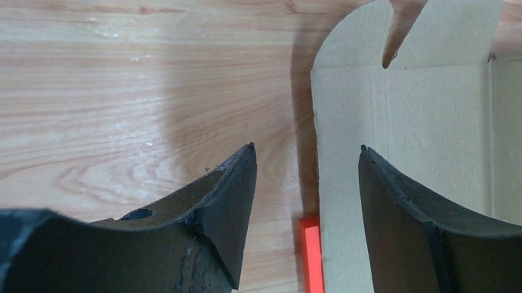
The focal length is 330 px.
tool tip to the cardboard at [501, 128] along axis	6.4 centimeters
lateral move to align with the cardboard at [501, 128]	right 14.3 centimeters
